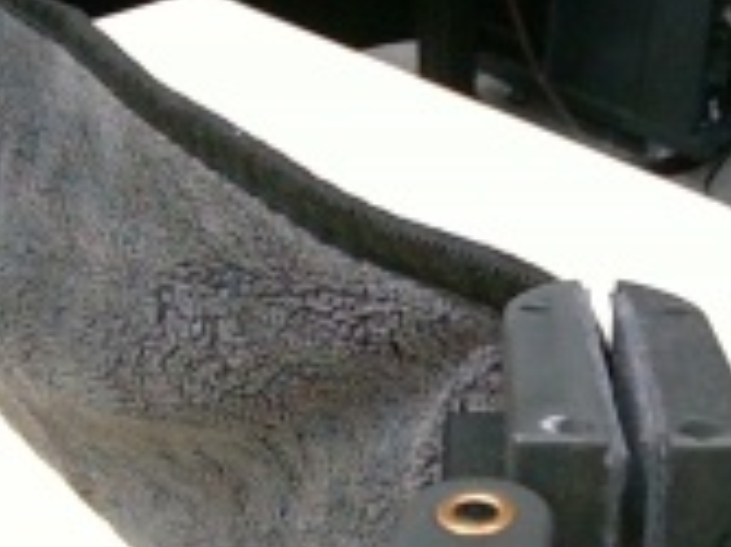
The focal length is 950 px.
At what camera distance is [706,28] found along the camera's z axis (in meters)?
1.623

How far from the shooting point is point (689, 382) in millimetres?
79

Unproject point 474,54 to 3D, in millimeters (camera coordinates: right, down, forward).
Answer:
(217, -425, 1845)

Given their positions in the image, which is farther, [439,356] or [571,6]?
[571,6]

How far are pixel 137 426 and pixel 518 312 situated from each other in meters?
0.122

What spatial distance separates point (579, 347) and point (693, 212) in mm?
414

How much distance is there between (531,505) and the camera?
0.069m

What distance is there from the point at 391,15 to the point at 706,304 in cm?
157.3

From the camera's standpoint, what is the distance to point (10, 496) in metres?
0.350

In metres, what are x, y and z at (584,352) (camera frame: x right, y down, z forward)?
(0.021, 0.007, 0.088)

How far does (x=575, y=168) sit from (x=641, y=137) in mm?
1404

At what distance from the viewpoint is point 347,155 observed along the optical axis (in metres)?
0.534

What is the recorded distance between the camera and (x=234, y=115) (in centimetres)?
57.7

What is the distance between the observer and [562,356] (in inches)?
3.45

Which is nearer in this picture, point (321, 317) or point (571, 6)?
point (321, 317)

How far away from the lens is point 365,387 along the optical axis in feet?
0.535

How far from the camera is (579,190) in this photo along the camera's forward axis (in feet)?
1.630

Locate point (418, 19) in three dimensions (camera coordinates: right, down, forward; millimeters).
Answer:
(107, -488, 1842)

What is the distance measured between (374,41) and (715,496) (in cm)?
188.4
